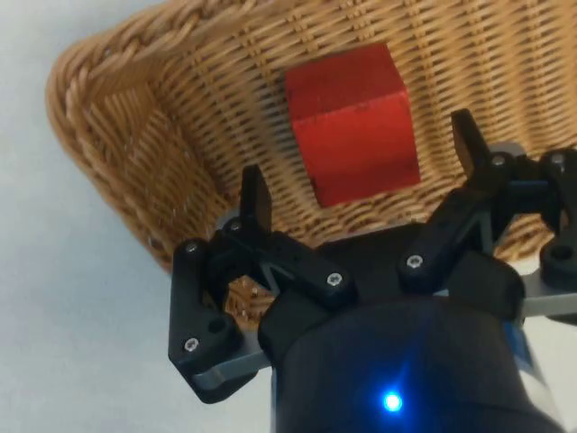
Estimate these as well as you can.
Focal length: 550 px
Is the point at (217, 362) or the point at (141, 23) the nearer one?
the point at (217, 362)

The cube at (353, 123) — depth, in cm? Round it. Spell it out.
twenty-three centimetres

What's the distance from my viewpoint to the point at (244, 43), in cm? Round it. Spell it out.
twenty-five centimetres

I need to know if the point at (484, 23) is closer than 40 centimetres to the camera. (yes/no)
yes

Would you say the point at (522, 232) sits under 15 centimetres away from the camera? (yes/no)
no

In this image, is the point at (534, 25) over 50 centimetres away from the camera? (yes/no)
no

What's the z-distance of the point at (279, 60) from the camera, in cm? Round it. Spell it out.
twenty-six centimetres

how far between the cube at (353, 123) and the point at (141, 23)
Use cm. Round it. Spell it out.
nine centimetres

